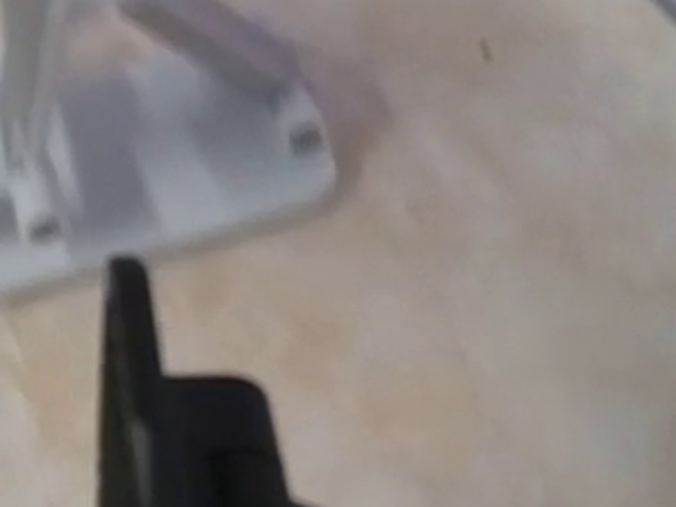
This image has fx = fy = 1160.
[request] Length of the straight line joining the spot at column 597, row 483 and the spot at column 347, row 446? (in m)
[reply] approx 0.060 m
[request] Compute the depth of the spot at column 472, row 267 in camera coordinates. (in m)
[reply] Roughly 0.302 m.
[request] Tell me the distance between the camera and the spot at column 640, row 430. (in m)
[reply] 0.276 m, roughly.
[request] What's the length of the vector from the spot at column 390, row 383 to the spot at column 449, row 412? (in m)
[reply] ~0.016 m
